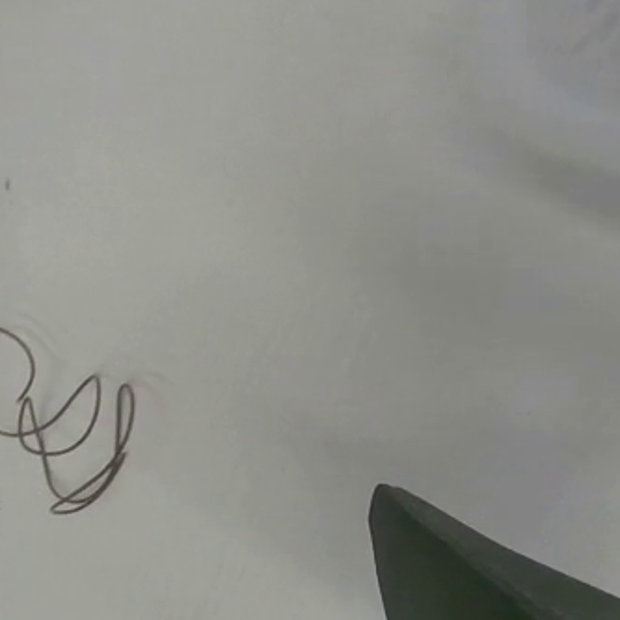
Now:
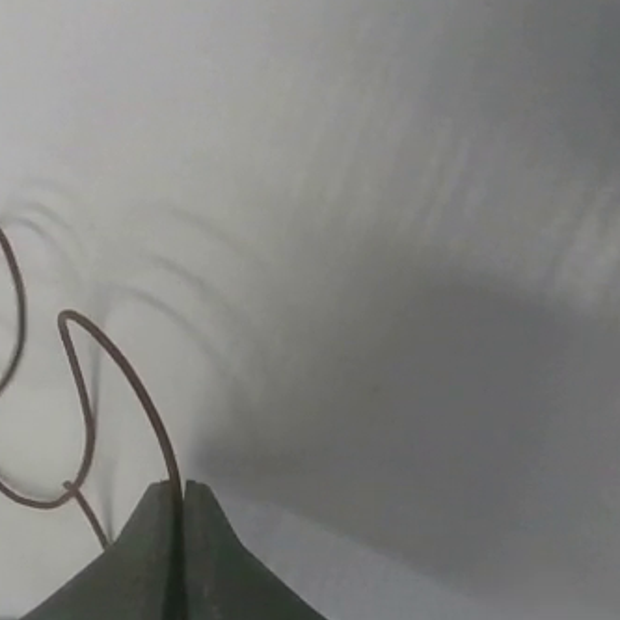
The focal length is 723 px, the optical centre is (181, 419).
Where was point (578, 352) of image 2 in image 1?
[347, 459]
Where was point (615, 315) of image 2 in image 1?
[358, 445]
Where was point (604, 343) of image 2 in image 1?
[355, 455]
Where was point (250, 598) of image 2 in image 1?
on the gripper
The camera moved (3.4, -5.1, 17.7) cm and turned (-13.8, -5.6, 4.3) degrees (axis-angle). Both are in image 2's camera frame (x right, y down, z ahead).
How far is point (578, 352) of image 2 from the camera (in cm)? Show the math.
Same point in image 1: (347, 459)
Lens distortion: small
Corrected for the turn = (347, 459) rotated by (13.8, 5.6, -4.3) degrees = (423, 266)
Shift in x = 423 - 578 = -155 px
Pixels from centre = 423 - 181 = 242 px
Depth = (focal length * move right - pixels from centre * move ahead) / shift = (723 * 3.4 - 242 * 17.7) / (-155) = (2458.2 - 4283.4) / (-155) = -1825.2 / (-155) = 11.8 cm
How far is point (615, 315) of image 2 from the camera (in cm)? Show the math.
Same point in image 1: (358, 445)
Lens distortion: small
Corrected for the turn = (358, 445) rotated by (13.8, 5.6, -4.3) degrees = (435, 250)
Shift in x = 435 - 615 = -180 px
Pixels from centre = 435 - 181 = 254 px
Depth = (focal length * move right - pixels from centre * move ahead) / shift = (723 * 3.4 - 254 * 17.7) / (-180) = (2458.2 - 4495.8) / (-180) = -2037.6 / (-180) = 11.3 cm
